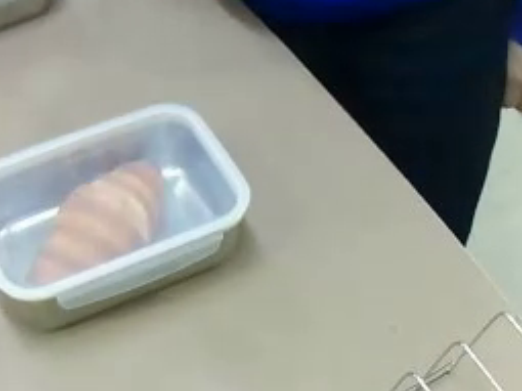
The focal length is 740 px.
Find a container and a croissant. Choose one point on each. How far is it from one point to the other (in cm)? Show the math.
Container: pixel (17, 193), depth ≈ 55.8 cm
Croissant: pixel (107, 218), depth ≈ 53.0 cm
Gap in the image plane ≈ 7.7 cm
Depth gap = 55.8 - 53.0 = 2.8 cm
Total distance = sqrt(gap in the image plane^2 + depth gap^2) = sqrt(7.7^2 + 2.8^2) = 8.2 cm
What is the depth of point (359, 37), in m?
0.72
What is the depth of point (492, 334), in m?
0.52
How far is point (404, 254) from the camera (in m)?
0.56
